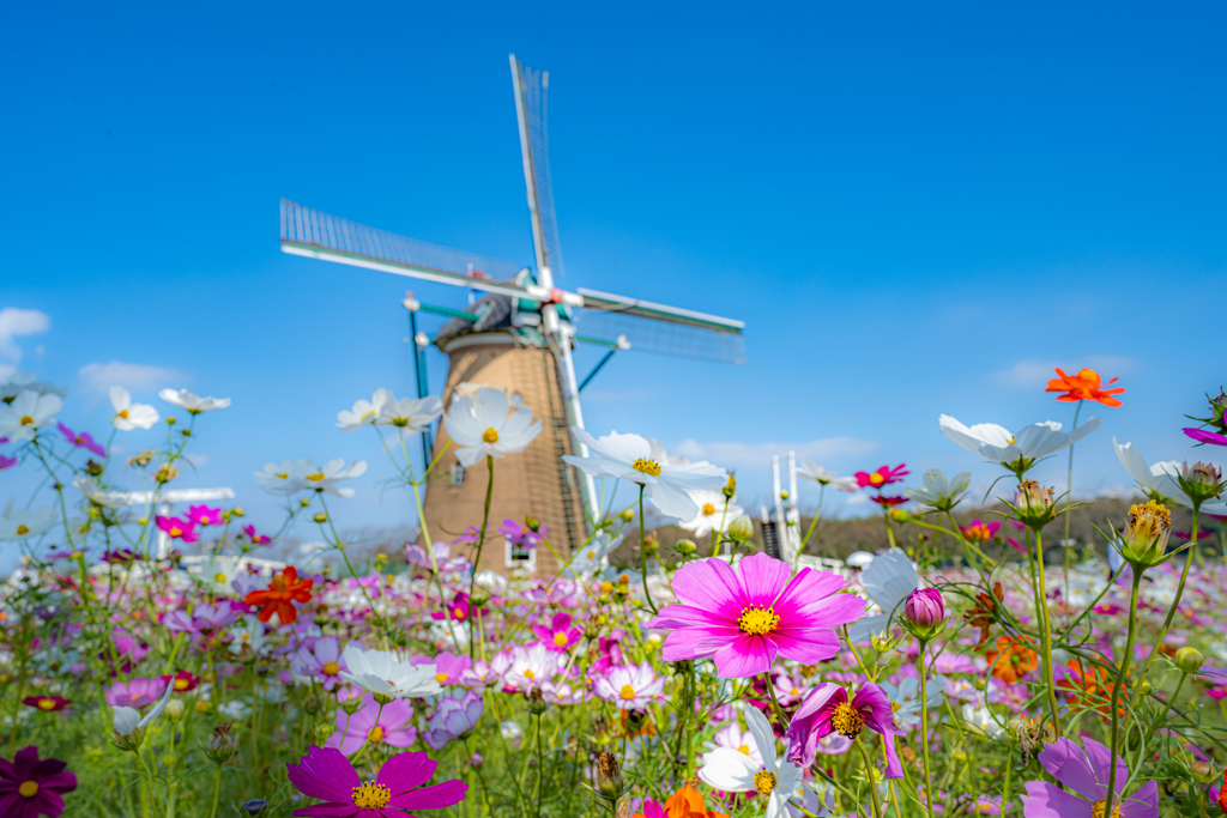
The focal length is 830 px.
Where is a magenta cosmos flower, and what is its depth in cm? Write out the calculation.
Location: (755, 614)
Opposite edges: (650, 624), (863, 610)
Apparent size = sqrt((863 - 650)^2 + (624 - 610)^2) = 213 px
True size ≈ 7.7 cm
Distance = focal length * true size / apparent size = 830 * 7.7 / 213 = 30.0 cm
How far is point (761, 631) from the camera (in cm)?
29.9
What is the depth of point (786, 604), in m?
0.307
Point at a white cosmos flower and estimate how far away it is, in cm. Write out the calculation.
Location: (1015, 442)
Opposite edges: (941, 431), (1096, 428)
Apparent size = sqrt((1096 - 941)^2 + (431 - 428)^2) = 155 px
True size ≈ 6.8 cm
Distance = focal length * true size / apparent size = 830 * 6.8 / 155 = 36.4 cm
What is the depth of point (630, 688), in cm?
49.4
